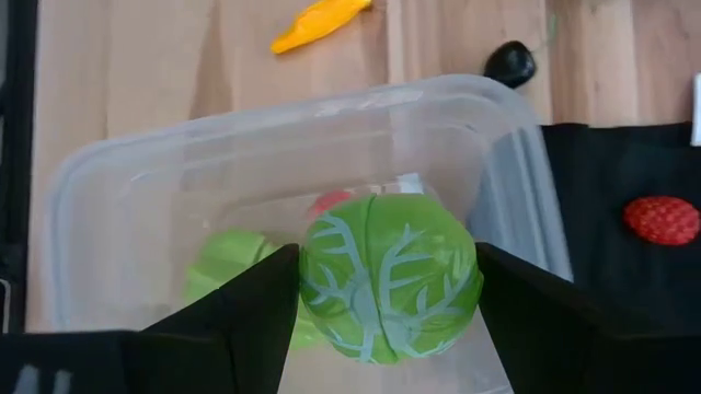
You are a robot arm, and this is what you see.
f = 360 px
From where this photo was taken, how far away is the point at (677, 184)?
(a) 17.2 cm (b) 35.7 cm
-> (a)
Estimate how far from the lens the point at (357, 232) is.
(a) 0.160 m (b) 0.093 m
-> (b)
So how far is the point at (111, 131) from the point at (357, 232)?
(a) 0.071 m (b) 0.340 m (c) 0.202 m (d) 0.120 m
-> (c)
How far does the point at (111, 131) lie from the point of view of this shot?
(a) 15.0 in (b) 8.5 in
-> (b)
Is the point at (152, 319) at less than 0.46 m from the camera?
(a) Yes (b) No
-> (a)
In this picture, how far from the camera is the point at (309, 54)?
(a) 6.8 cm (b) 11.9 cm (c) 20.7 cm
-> (c)
